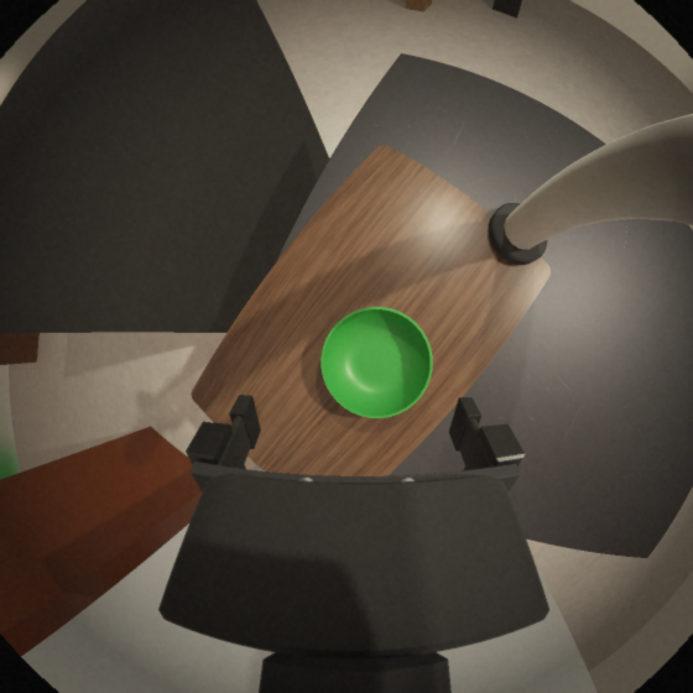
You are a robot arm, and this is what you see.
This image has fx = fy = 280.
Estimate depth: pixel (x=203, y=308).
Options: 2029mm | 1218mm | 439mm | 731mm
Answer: 731mm
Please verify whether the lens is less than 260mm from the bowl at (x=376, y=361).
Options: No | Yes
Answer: No
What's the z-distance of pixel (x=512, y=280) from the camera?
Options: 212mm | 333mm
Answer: 333mm
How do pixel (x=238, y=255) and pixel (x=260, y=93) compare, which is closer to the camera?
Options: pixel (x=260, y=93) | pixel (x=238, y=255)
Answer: pixel (x=260, y=93)
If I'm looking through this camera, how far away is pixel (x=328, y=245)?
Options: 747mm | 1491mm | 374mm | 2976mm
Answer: 374mm
